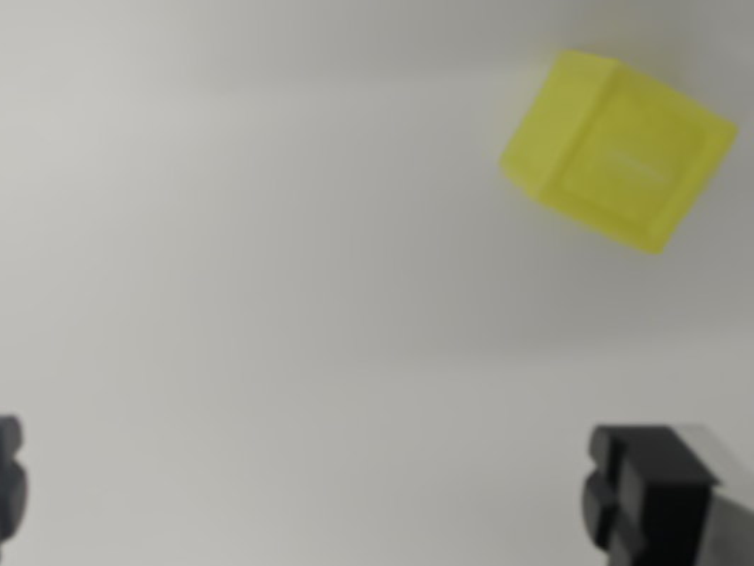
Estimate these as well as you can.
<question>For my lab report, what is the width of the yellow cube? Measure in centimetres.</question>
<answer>7.1 centimetres</answer>
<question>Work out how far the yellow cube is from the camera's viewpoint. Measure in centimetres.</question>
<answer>25.4 centimetres</answer>
